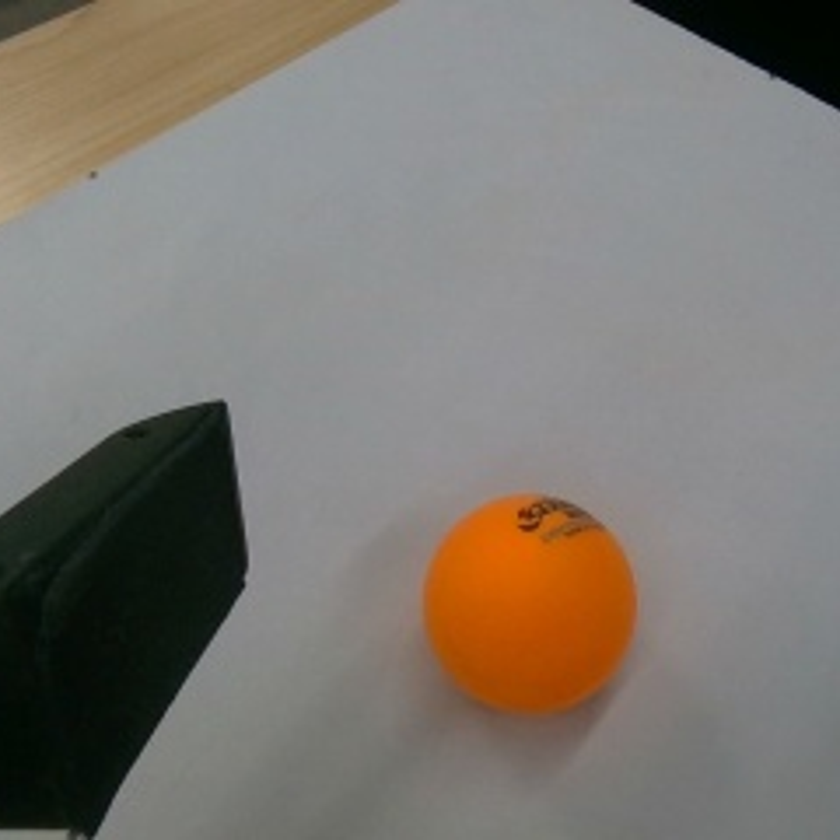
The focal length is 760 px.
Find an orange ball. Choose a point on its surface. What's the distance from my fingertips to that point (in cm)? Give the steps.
Where the fingertips would meet: at (594, 463), depth: about 11.2 cm
Orange ball: at (526, 603), depth: about 12.9 cm
Forward = object depth - fingertip depth = 12.9 - 11.2 = 1.7 cm
Right of the fingertips: about -1.0 cm
Down from the fingertips: about 2.5 cm
Straight-line distance = sqrt(forward^2 + right^2 + down^2) = sqrt(1.7^2 + (-1.0)^2 + 2.5^2) = 3.2 cm
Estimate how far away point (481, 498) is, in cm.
17.5
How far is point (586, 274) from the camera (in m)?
0.22
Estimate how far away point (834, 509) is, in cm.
18.4
